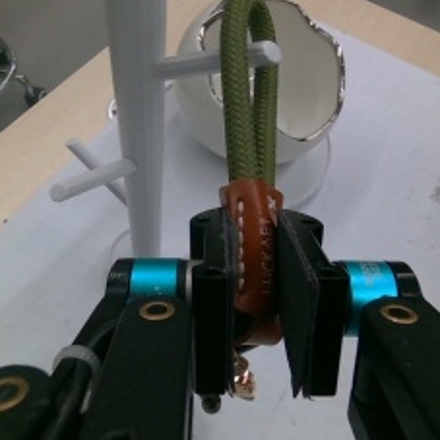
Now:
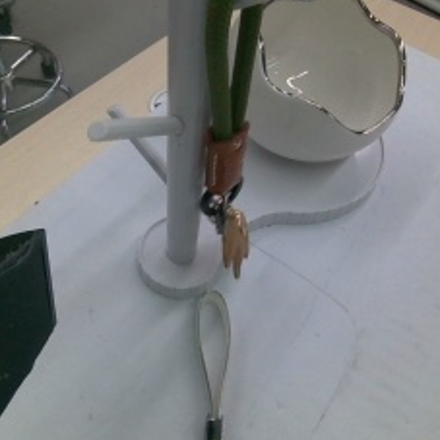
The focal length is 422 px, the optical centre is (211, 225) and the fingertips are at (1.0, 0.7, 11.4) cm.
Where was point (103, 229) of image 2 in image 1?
[72, 243]
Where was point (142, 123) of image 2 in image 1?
[99, 174]
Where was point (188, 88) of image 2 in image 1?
[138, 137]
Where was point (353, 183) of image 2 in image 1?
[302, 183]
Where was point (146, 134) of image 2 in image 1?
[104, 181]
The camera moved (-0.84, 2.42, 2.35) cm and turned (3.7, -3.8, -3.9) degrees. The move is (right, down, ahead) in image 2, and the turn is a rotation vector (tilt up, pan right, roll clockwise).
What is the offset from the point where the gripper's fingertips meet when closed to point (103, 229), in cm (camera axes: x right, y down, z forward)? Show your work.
Match in image 1: (72, 243)
Lens distortion: small
Without the rotation = (72, 243) rotated by (-3.7, 3.8, 3.9) degrees = (100, 261)
Parallax in y = 261 − 229 = 32 px
Pixels from centre = 261 − 225 = 36 px
Depth = (focal length × move down − pixels from centre × move ahead) ÷ parallax = (422 × 2.42 − 36 × 2.35) ÷ 32 = (1021.24 − 84.6) ÷ 32 = 936.64 ÷ 32 = 29.3 cm
Right of the camera = (x − centre x) × depth ÷ focal length = (103 − 211) × 29.3 ÷ 422 = -7.5 cm
Down from the camera = (y − centre y) × depth ÷ focal length = (229 − 225) × 29.3 ÷ 422 = 0.3 cm
From the fingertips = (right, down, depth) − fingertips = (-7.5, 0.3, 29.3) − (1.0, 0.7, 11.4) = (-8.5, -0.4, 17.9) cm
If I closed now, would that point be between the fingertips? no
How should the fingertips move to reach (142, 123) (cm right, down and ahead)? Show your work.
Match in image 1: (99, 174)
Lens distortion: small
Without the rotation = (99, 174) rotated by (-3.7, 3.8, 3.9) degrees = (132, 196)
Parallax in y = 196 − 123 = 73 px
Pixels from centre = 196 − 225 = -29 px
Depth = (focal length × move down − pixels from centre × move ahead) ÷ parallax = (422 × 2.42 − (-29) × 2.35) ÷ 73 = (1021.24 − (-68.15)) ÷ 73 = 1089.39 ÷ 73 = 14.9 cm
Right of the camera = (x − centre x) × depth ÷ focal length = (142 − 211) × 14.9 ÷ 422 = -2.4 cm
Down from the camera = (y − centre y) × depth ÷ focal length = (123 − 225) × 14.9 ÷ 422 = -3.6 cm
From the fingertips = (right, down, depth) − fingertips = (-2.4, -3.6, 14.9) − (1.0, 0.7, 11.4) = (-3.4, -4.3, 3.5) cm
If I closed now, would that point be between the fingertips? no
